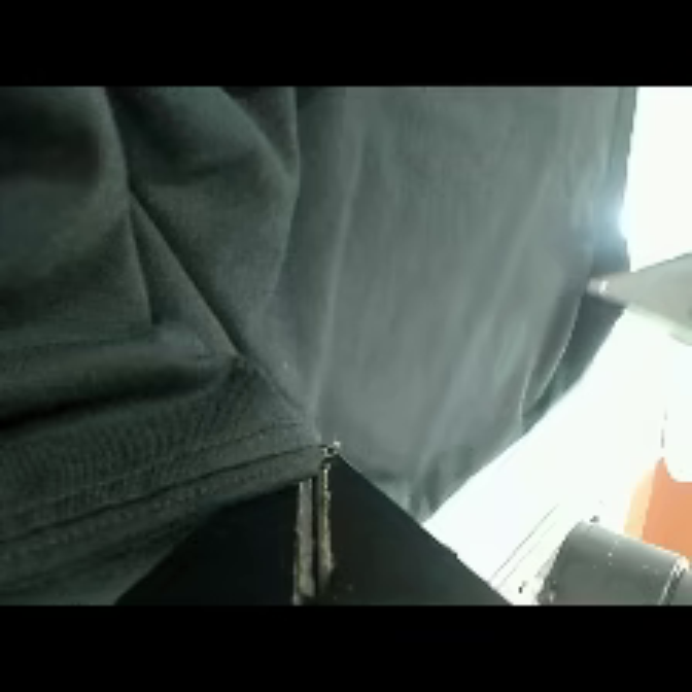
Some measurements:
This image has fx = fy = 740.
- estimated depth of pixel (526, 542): 49 cm
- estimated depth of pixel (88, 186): 13 cm
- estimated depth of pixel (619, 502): 67 cm
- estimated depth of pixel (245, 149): 16 cm
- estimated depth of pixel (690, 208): 60 cm
